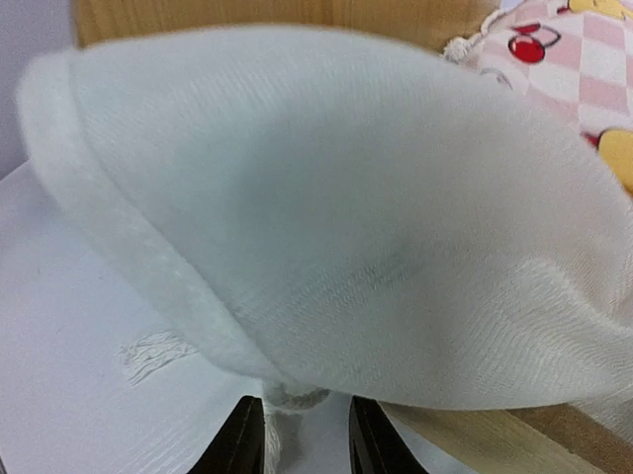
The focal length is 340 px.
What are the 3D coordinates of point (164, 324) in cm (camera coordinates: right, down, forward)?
(-8.0, 4.8, 17.2)

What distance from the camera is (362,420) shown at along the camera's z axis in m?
0.079

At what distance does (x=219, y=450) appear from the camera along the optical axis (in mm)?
64

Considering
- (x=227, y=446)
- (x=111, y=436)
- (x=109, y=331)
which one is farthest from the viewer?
(x=109, y=331)

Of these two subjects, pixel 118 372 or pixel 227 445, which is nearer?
pixel 227 445

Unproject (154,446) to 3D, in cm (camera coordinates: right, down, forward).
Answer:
(-7.3, 9.9, 12.9)

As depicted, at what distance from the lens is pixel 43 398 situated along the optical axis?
0.454 feet

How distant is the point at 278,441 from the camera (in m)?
0.132

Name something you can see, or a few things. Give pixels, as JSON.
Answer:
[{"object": "frill", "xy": [326, 227]}]

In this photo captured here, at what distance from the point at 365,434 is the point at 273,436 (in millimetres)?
78

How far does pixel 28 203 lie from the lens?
0.808ft

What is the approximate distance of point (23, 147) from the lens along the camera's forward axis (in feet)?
0.977

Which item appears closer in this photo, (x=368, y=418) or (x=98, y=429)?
(x=368, y=418)

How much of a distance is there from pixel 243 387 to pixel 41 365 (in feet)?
0.431

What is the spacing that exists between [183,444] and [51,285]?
14.8 centimetres

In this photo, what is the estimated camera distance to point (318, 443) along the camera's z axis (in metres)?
0.132

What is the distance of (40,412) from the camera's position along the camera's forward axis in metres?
0.133

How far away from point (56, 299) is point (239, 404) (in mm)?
178
